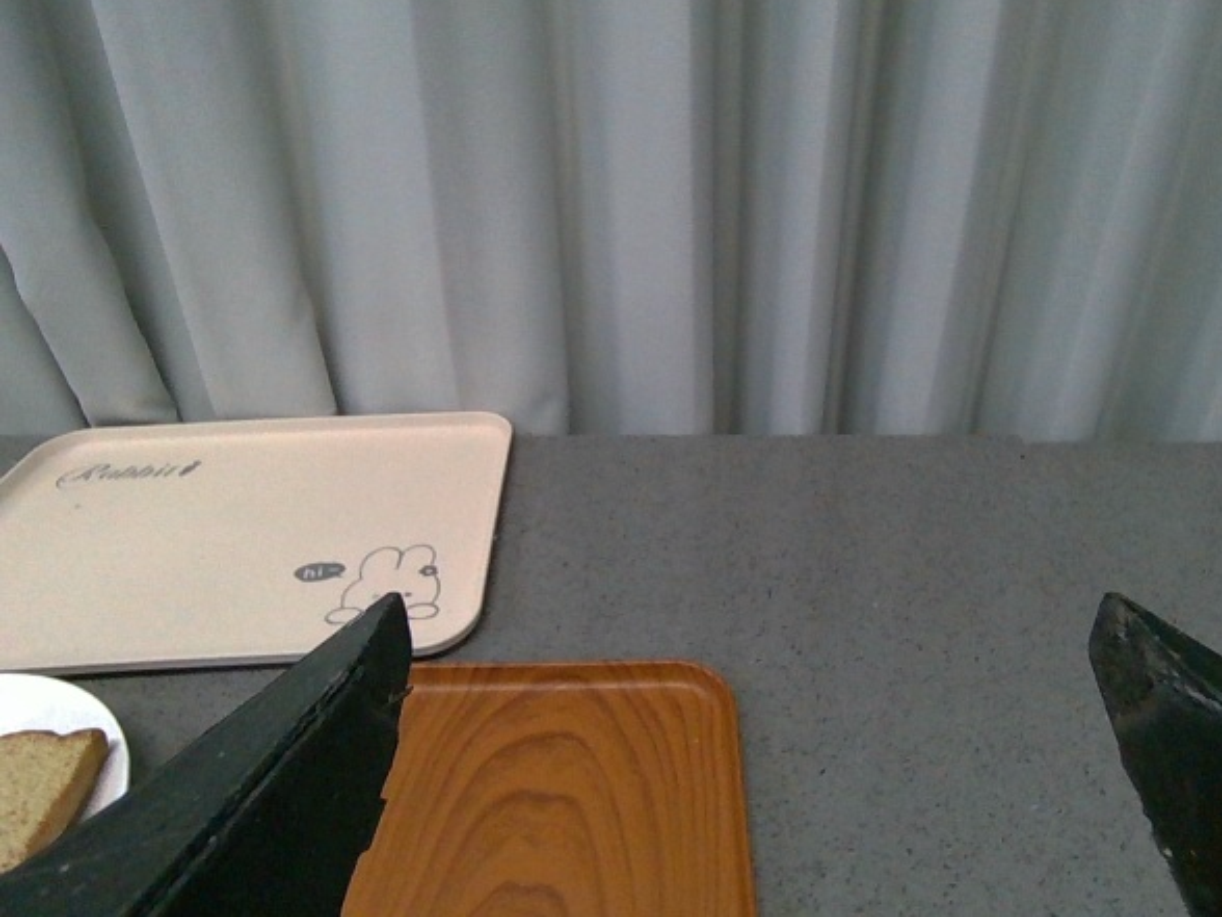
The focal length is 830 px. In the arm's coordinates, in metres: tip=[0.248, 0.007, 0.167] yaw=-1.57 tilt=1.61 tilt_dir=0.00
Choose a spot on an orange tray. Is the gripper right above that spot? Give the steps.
Orange tray: at (551, 787)
Going straight down, the gripper lands: below the picture
Offset right in the picture: about -0.071 m
Offset up in the picture: about 0.193 m
Picture right, in the arm's axes = (cos(yaw), sin(yaw)) = (cos(-1.57), sin(-1.57)) = (0.001, -1.000)
Picture up, in the arm's axes = (-sin(yaw), cos(yaw)) = (1.000, 0.001)
Move = offset right * picture right + offset up * picture up = -0.071 * (0.001, -1.000) + 0.193 * (1.000, 0.001) = (0.193, 0.071) m
Goal = tip + move = (0.248, 0.007) + (0.193, 0.071) = (0.441, 0.078) m
Length of the move = sqrt(0.193^2 + 0.071^2) = 0.206 m
Lined up (within 0.02 m)? 0.206 >= 0.02, so no
